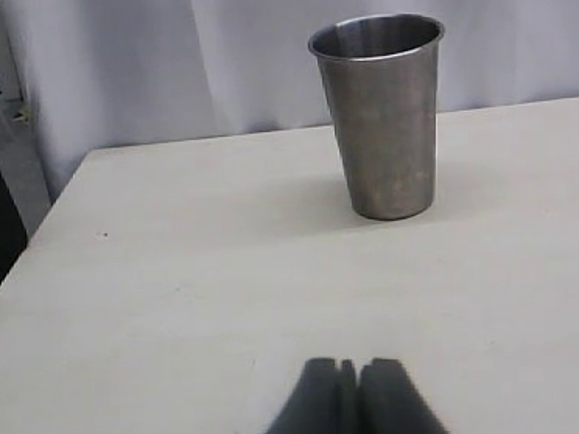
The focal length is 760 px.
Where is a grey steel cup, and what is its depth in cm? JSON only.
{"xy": [377, 63], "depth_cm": 46.1}
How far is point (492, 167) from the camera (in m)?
0.587
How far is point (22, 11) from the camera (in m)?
0.626
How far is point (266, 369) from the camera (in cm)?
41.8
